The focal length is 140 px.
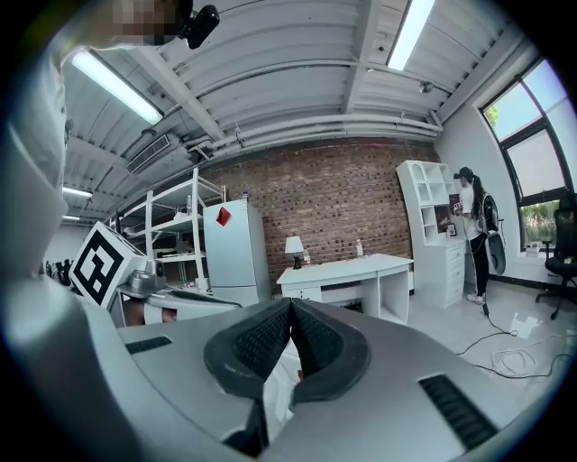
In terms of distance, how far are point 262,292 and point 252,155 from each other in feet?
6.60

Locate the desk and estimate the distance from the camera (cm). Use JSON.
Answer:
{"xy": [346, 269], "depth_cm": 120.7}

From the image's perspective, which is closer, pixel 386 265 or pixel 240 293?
pixel 386 265

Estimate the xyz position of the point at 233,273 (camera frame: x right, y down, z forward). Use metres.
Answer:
(-0.560, 0.419, 1.255)

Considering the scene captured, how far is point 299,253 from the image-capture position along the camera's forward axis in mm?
1543

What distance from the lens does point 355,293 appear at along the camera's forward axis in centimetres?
143.3

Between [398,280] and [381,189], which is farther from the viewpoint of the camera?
[381,189]

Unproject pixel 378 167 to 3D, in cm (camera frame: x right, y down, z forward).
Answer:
(134.2, -98.4, 176.4)

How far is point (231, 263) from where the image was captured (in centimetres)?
126.4

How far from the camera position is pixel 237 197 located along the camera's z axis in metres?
1.97

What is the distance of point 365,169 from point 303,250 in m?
1.53

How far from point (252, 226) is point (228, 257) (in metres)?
0.41

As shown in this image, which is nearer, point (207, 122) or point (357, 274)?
point (357, 274)

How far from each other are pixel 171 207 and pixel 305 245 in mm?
2286

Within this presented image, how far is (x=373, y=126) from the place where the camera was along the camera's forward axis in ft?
5.01

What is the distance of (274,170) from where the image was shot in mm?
1931

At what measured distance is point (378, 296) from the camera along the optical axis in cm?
101.8

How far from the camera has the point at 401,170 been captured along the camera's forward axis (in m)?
1.56
